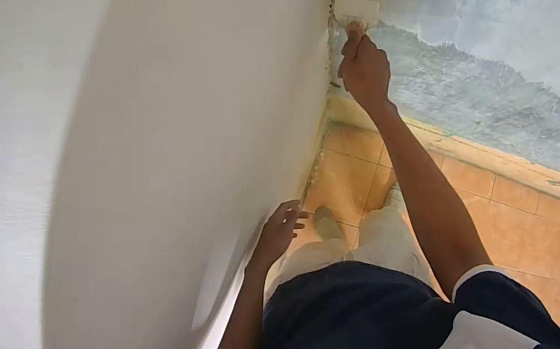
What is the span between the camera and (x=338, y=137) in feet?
5.076

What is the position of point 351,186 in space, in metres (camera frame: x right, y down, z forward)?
(0.319, 0.055, 1.512)

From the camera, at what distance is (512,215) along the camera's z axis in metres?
1.366

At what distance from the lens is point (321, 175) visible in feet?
5.056

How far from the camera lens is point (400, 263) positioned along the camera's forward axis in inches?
25.06

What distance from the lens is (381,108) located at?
47.2cm

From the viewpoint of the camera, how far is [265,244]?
0.616m

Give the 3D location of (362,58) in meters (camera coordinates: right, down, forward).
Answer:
(0.122, -0.171, 0.481)

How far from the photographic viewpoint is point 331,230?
1461mm

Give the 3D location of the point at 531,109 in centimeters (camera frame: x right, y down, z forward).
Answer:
(58.3, -14.4, 63.3)

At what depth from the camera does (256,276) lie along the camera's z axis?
0.581 metres

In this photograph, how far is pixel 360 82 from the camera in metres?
0.485
